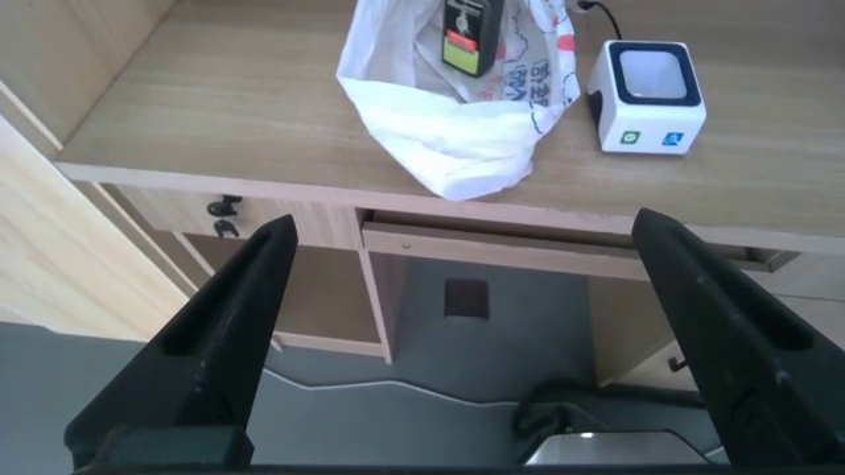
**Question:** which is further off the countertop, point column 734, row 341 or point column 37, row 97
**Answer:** Point column 734, row 341.

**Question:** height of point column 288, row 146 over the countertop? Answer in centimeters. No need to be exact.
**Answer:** 0 centimeters.

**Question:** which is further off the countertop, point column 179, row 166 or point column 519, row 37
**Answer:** Point column 519, row 37.

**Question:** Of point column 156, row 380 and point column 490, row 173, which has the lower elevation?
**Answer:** Point column 490, row 173.

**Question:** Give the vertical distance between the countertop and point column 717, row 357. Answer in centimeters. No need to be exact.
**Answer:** 25 centimeters.

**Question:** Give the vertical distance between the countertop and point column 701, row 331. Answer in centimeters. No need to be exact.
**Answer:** 25 centimeters.

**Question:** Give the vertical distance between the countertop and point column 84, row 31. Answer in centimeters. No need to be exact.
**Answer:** 6 centimeters.

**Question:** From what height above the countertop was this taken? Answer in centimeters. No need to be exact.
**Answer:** 34 centimeters.

